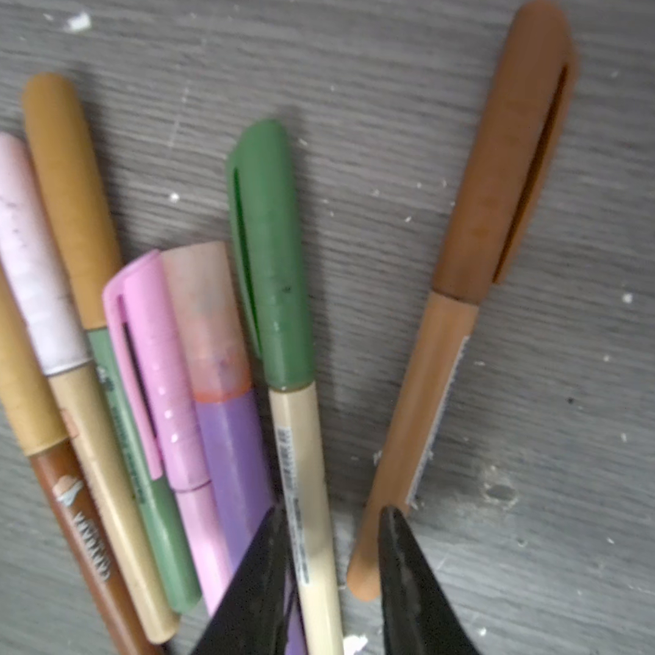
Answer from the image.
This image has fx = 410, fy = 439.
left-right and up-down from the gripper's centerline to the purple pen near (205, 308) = Left by 34 mm, up by 41 mm
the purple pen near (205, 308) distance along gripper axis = 23 mm
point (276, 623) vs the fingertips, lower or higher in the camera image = Lower
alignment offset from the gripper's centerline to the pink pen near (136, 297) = Left by 50 mm, up by 43 mm
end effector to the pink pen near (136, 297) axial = 23 mm
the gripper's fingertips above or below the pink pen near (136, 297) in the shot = Below
